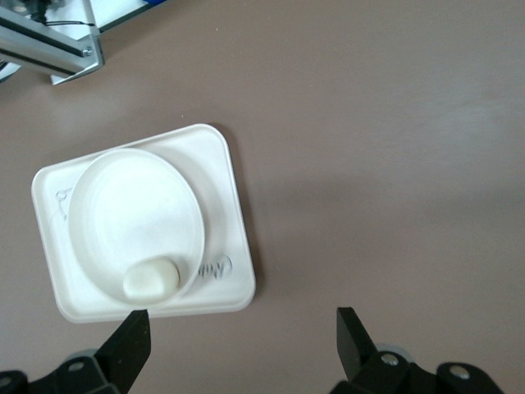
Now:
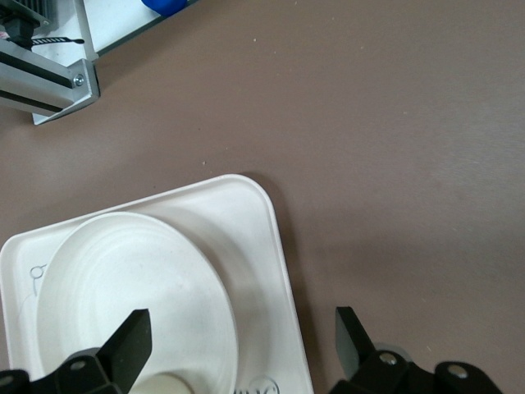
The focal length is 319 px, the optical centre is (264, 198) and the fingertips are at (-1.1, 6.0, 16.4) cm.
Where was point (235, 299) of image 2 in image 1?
[204, 207]
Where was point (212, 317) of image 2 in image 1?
[189, 219]
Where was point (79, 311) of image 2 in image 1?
[96, 220]
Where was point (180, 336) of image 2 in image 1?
[167, 233]
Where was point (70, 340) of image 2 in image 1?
[91, 239]
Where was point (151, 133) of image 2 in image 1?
[144, 93]
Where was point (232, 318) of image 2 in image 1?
[202, 219]
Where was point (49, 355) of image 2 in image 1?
[78, 248]
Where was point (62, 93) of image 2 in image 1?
[75, 60]
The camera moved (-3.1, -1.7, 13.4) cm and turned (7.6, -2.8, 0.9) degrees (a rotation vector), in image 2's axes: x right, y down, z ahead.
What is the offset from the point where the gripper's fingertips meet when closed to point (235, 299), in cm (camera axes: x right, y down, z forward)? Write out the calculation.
Match in image 1: (204, 207)
Lens distortion: small
With the camera's turn undone = (204, 207) rotated by (-7.6, 2.8, -0.9) degrees = (220, 250)
Parallax in y = 250 − 299 = -49 px
Pixels from centre = 250 − 198 = 52 px
Depth = (focal length × move down − pixels from centre × move ahead) / parallax = (319 × (-1.7) − 52 × 13.4) / (-49) = (-542.3 − 696.8) / (-49) = -1239.1 / (-49) = 25.3 cm
Right of the camera = (x − centre x) × depth / focal length = (235 − 264) × 25.3 / 319 = -2.3 cm
Down from the camera = (y − centre y) × depth / focal length = (299 − 198) × 25.3 / 319 = 8.0 cm
Offset = (right, down, depth) − fingertips = (-2.3, 8.0, 25.3) − (-1.1, 6.0, 16.4) = (-1.2, 2.0, 8.9) cm
Would the fingertips close on that exact spot? no
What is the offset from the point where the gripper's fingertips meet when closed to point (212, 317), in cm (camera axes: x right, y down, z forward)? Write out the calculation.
Match in image 1: (189, 219)
Lens distortion: small
With the camera's turn undone = (189, 219) rotated by (-7.6, 2.8, -0.9) degrees = (205, 263)
Parallax in y = 263 − 317 = -54 px
Pixels from centre = 263 − 198 = 65 px
Depth = (focal length × move down − pixels from centre × move ahead) / parallax = (319 × (-1.7) − 65 × 13.4) / (-54) = (-542.3 − 871) / (-54) = -1413.3 / (-54) = 26.2 cm
Right of the camera = (x − centre x) × depth / focal length = (212 − 264) × 26.2 / 319 = -4.3 cm
Down from the camera = (y − centre y) × depth / focal length = (317 − 198) × 26.2 / 319 = 9.8 cm
Offset = (right, down, depth) − fingertips = (-4.3, 9.8, 26.2) − (-1.1, 6.0, 16.4) = (-3.2, 3.8, 9.8) cm
Would the fingertips close on that exact spot? no
